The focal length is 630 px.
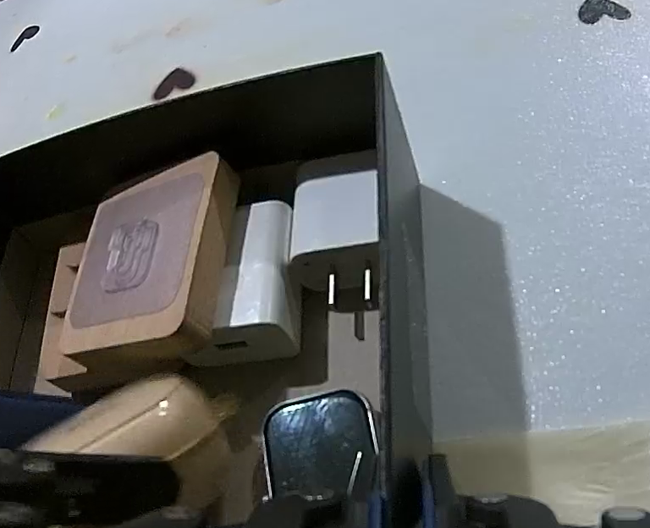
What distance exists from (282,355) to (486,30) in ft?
0.628

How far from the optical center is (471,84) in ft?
0.907

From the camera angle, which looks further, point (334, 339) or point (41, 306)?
point (41, 306)

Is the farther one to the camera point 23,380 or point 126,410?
point 23,380

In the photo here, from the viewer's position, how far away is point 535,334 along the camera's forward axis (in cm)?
20.5

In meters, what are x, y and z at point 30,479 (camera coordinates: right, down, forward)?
(-0.061, 0.042, 0.113)

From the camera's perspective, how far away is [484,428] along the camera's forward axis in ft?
0.635

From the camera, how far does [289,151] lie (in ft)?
0.778

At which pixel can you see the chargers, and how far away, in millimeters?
[331,227], 217 millimeters

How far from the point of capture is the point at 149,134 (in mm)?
234

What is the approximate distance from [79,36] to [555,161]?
362mm

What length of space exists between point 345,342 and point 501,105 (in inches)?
5.00

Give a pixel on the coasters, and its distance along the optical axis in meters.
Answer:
(149, 269), 0.212 meters

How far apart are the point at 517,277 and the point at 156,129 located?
0.478 feet

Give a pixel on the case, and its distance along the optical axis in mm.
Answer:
(140, 417), 174 mm

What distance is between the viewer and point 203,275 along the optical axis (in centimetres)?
20.6

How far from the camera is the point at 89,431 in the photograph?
0.557ft

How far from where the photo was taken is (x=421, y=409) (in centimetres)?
16.0

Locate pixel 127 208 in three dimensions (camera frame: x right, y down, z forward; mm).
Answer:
(-77, -22, 237)

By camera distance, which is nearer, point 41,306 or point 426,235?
point 426,235
